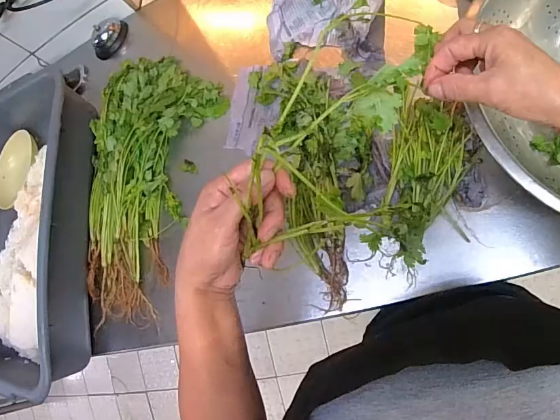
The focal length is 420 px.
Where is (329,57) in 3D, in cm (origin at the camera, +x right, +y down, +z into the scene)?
(5.8, -20.9, 54.6)

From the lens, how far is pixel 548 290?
101.7 centimetres

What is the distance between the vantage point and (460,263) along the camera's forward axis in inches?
17.20

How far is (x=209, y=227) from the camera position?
31.9cm

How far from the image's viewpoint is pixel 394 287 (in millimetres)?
465

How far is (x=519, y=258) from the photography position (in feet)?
1.368

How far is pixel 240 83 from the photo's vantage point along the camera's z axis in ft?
1.900

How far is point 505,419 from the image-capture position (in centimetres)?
17.3

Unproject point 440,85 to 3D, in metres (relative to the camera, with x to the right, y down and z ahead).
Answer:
(0.114, -0.094, 0.282)

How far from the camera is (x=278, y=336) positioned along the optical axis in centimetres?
137.1

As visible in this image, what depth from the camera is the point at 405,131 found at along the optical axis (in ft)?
1.557
